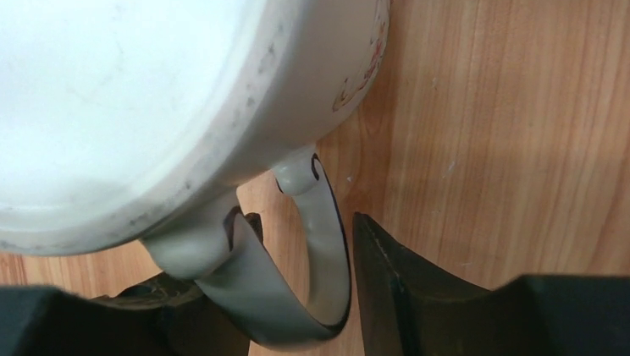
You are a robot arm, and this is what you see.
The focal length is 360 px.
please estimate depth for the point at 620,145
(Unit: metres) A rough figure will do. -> 0.13 metres
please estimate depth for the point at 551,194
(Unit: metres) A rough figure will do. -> 0.14 metres
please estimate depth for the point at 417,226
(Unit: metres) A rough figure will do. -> 0.15 metres
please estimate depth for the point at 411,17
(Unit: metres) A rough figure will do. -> 0.13 metres
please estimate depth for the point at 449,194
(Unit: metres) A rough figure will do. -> 0.14 metres
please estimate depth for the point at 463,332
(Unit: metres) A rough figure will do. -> 0.05 metres
